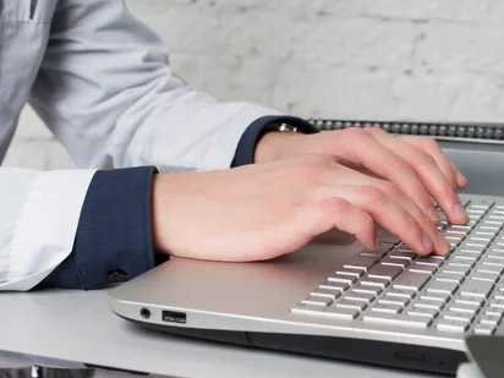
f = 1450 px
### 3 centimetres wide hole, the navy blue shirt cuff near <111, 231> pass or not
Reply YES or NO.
NO

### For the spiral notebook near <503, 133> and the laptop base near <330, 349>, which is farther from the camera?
the spiral notebook

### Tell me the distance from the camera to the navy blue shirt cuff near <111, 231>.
92.8 centimetres

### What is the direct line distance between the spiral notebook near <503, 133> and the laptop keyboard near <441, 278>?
46.7 centimetres

